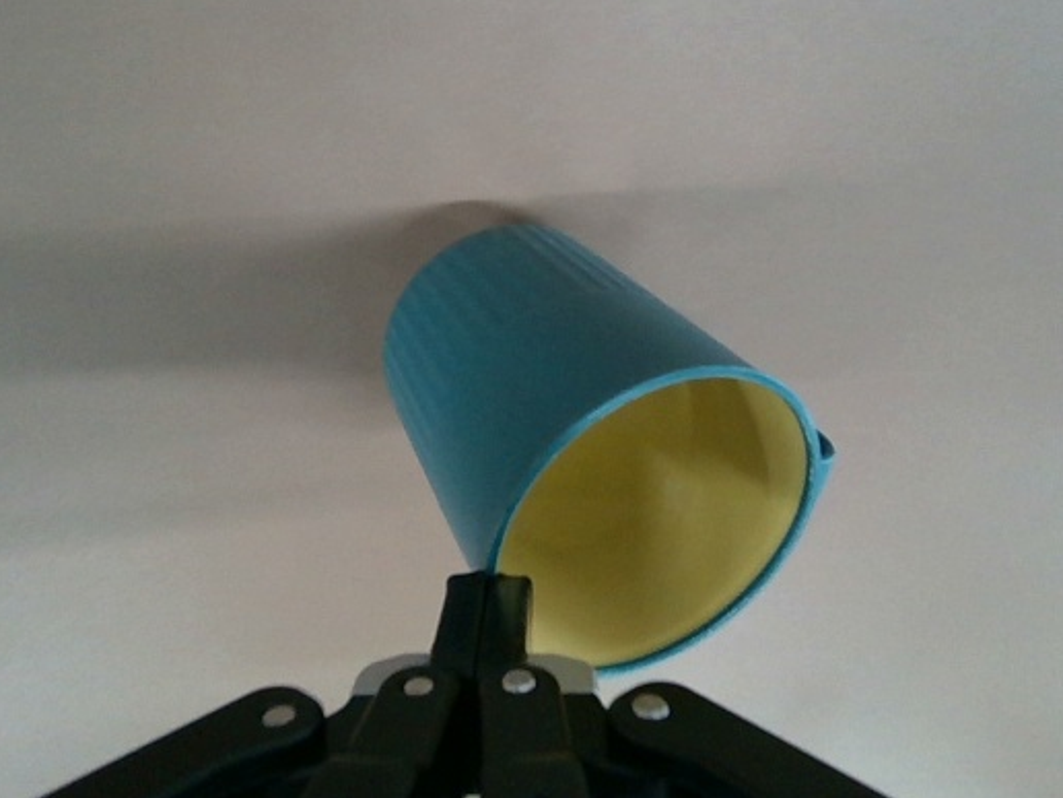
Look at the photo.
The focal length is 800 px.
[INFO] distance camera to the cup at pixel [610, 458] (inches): 9
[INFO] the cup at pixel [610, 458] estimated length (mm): 120
